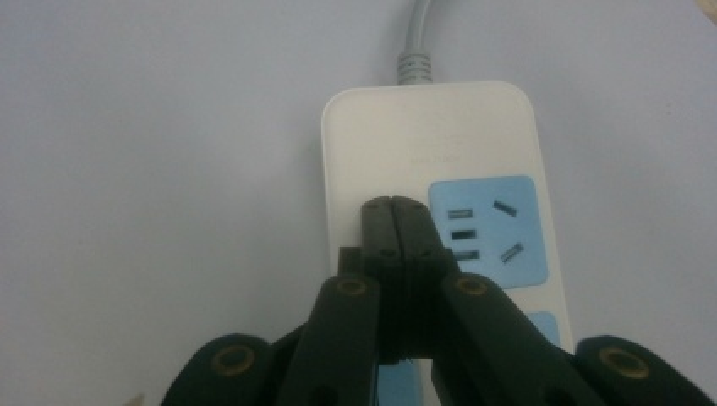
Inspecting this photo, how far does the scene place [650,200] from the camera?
0.150m

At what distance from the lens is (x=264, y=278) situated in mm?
136

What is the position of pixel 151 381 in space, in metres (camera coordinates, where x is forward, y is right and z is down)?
(0.128, -0.072, 0.063)

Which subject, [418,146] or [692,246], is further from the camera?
[692,246]

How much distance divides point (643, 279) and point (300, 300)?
13.5 cm

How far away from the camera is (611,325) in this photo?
0.464 feet

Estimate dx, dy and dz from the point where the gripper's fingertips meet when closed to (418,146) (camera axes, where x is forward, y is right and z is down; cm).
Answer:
(0.4, 1.0, -2.4)

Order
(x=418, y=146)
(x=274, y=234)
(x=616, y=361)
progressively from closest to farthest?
(x=616, y=361)
(x=418, y=146)
(x=274, y=234)

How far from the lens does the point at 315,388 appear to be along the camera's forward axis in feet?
0.161

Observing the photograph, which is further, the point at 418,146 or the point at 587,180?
the point at 587,180

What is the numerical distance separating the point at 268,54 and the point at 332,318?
12.2cm

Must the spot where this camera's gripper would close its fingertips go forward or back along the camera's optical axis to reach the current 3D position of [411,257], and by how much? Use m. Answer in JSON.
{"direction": "back", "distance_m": 0.037}

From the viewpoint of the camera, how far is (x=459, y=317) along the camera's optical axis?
0.064m

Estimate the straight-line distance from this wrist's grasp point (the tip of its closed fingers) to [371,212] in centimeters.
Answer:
2.0

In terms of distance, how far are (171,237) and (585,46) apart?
0.619 ft

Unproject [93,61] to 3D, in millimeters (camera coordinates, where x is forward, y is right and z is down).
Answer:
(144, -104, -56)

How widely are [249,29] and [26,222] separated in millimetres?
111

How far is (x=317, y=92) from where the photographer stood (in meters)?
0.148

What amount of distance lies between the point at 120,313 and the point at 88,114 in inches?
3.03

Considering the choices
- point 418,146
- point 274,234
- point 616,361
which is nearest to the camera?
point 616,361

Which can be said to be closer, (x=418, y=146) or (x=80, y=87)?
(x=418, y=146)

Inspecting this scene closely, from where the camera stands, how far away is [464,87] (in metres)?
0.121

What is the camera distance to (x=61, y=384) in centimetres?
12.6

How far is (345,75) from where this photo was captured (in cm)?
15.0

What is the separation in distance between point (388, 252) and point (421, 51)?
0.280ft

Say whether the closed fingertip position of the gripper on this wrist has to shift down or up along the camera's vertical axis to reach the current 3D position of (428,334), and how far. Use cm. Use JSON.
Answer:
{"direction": "down", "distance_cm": 2.2}

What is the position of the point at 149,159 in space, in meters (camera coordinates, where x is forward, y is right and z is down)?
(0.140, -0.079, -0.016)
